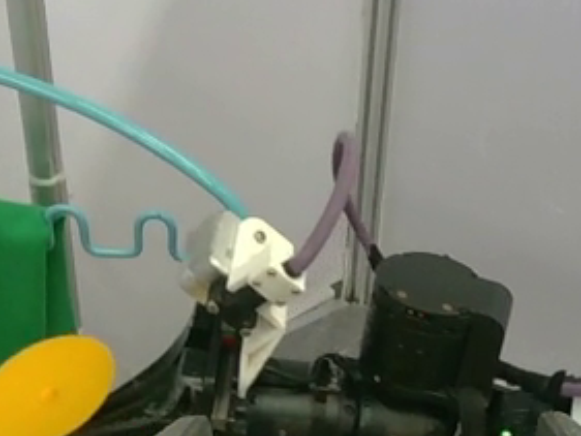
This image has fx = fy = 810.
Could you figure out which of the spot at pixel column 360, row 282 and the spot at pixel column 151, row 71 is farther away?
That would be the spot at pixel column 360, row 282.
How much farther into the scene does the spot at pixel column 350, row 325 lie than the spot at pixel column 154, row 418? Round it.
65 centimetres, approximately.
How far away does the spot at pixel column 352, row 416 sit from the point where this was shot? Round it.
Its depth is about 40 centimetres.
At what distance from the camera does the spot at pixel column 352, row 370 appear? Round it.
Looks like 41 centimetres.
Distance of the spot at pixel column 540, row 122 from the lens? Round it.
The spot at pixel column 540, row 122 sits about 86 centimetres away.
